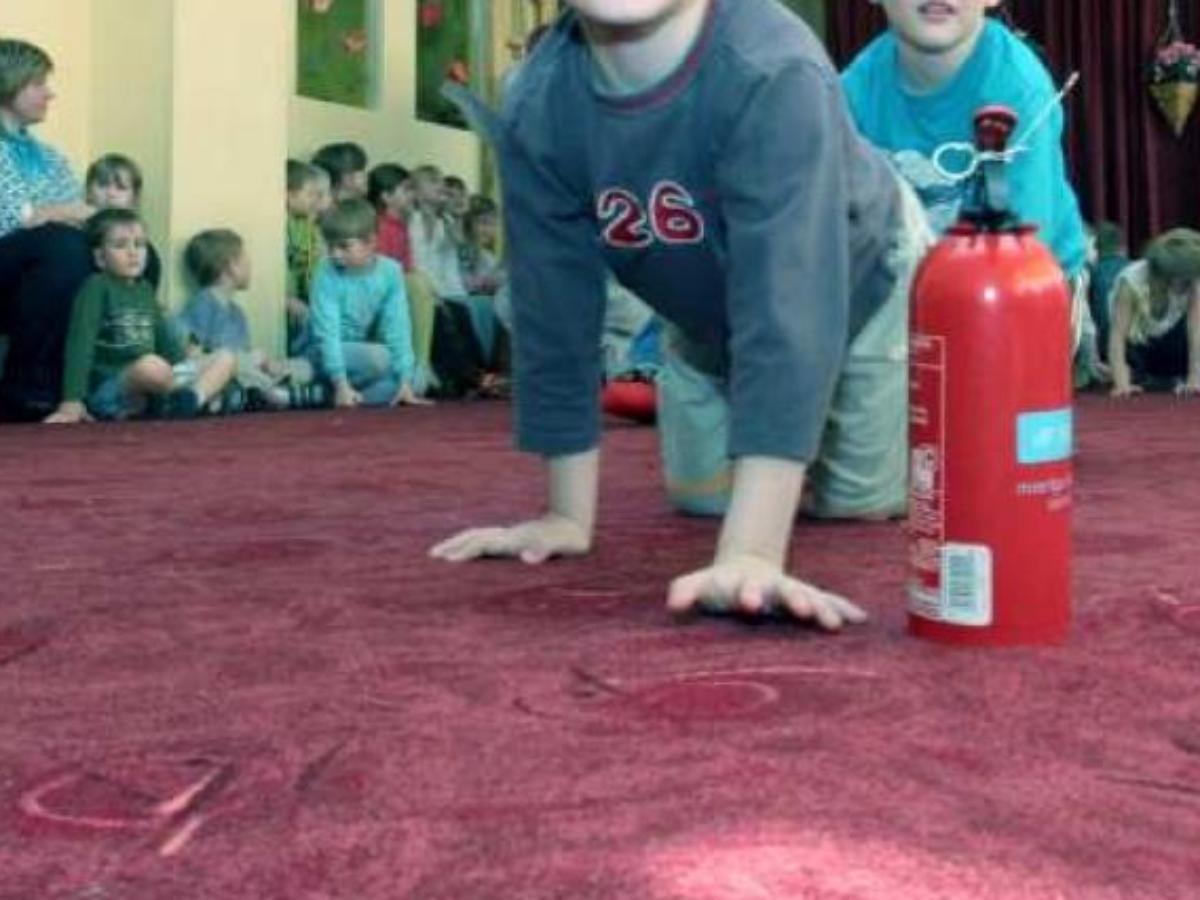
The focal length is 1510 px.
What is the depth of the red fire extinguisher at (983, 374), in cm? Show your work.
Edges: (994, 106), (990, 643)
Physical size ≈ 34.3 cm
Size in pixels = √((994 - 990)² + (643 - 106)²) = 537 px
Depth = focal length · physical size / size in pixels = 1510 · 34.3 / 537 = 96.4 cm
